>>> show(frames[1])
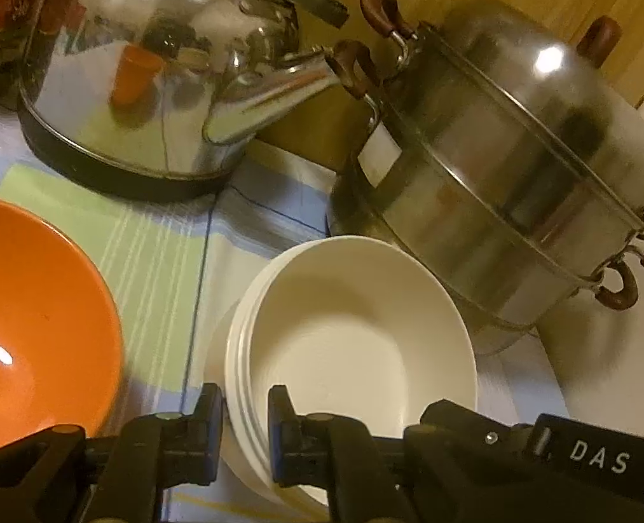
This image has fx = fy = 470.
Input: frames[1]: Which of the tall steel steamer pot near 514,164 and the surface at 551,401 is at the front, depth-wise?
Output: The tall steel steamer pot near 514,164.
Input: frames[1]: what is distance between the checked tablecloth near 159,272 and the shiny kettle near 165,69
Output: 0.150 meters.
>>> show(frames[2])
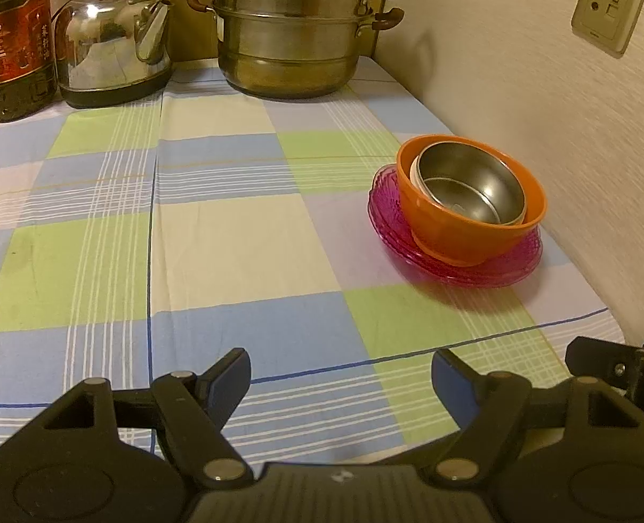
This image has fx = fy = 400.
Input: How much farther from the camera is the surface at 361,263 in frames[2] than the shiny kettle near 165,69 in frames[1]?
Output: 0.074 meters.
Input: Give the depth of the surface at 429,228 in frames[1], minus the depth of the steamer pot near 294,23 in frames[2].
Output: -0.161 meters.
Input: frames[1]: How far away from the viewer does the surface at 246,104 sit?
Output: 0.314 meters.
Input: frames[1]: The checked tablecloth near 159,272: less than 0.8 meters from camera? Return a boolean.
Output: True
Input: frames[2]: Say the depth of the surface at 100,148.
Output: 0.495 meters.
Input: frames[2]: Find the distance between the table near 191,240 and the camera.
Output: 0.386 meters.
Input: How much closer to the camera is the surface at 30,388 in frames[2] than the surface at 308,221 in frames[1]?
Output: 0.234 meters.
